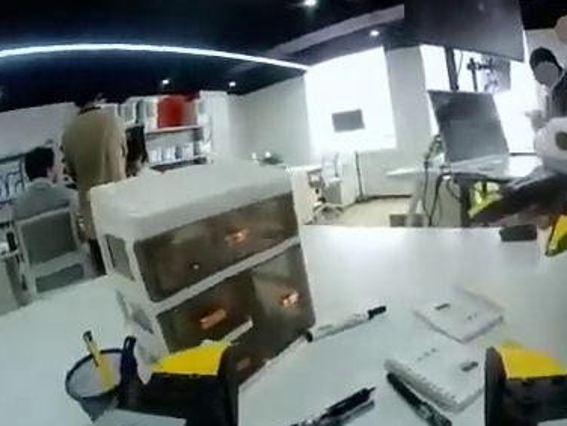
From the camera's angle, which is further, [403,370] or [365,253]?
[365,253]

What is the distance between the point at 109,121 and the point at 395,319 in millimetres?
1800

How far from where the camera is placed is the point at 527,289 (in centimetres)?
37.6

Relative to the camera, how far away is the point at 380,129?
4.69 meters

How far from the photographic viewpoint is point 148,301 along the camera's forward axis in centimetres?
26.9

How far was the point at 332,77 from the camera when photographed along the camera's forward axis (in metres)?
4.98

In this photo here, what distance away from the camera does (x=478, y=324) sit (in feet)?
1.09

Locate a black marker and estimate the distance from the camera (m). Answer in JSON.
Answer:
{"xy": [418, 404], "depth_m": 0.246}

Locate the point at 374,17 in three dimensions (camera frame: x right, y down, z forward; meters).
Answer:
(1.074, -2.590, 3.522)

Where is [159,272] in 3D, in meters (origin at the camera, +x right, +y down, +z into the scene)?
(-0.116, 0.053, 0.273)

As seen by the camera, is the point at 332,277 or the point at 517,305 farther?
the point at 332,277

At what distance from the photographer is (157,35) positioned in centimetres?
343.3

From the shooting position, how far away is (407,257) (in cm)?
62.5

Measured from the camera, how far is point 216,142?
5.66m

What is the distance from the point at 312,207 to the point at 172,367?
4.45m

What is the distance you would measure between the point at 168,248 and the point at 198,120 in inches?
218.17

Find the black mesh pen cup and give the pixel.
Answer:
[97,379]

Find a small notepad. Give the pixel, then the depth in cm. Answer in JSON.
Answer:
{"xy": [438, 373], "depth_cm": 27.1}

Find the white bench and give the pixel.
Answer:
[11, 373]

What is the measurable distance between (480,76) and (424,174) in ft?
2.62
